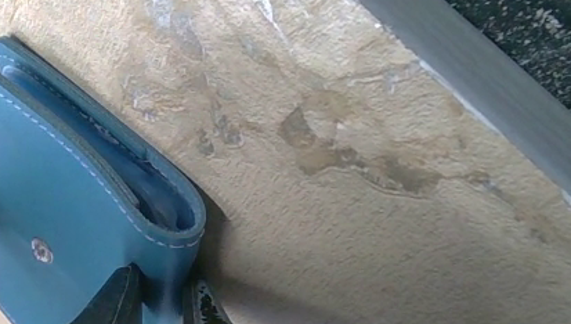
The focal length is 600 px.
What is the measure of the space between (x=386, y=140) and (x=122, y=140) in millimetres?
67

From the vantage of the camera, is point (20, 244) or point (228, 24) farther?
point (20, 244)

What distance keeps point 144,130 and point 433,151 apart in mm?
68

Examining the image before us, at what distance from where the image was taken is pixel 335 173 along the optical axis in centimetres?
10.6

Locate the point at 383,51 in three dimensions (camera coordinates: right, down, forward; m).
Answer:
(0.014, -0.016, 0.090)

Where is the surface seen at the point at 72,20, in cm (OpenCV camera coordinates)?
(-4.9, -3.3, 13.2)

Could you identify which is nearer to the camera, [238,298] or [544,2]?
[544,2]

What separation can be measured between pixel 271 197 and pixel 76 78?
0.06 meters

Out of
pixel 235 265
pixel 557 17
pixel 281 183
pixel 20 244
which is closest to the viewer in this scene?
pixel 557 17

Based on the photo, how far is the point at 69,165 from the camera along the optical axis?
0.439 feet

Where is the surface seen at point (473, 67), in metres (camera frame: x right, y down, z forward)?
(0.026, -0.013, 0.090)

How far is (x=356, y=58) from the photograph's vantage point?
3.66 inches

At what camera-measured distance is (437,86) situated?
0.09 m

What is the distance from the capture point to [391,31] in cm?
8.8

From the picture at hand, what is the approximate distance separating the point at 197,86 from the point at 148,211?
33 mm

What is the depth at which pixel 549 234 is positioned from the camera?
0.09m

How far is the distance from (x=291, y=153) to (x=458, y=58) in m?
0.03

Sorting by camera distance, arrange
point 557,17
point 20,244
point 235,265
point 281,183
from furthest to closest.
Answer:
1. point 20,244
2. point 235,265
3. point 281,183
4. point 557,17

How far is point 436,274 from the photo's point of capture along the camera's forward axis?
10.2 centimetres

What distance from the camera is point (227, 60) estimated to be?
0.358ft

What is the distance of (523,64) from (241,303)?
3.14 inches

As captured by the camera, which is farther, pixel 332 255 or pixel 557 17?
pixel 332 255

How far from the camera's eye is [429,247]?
0.10m
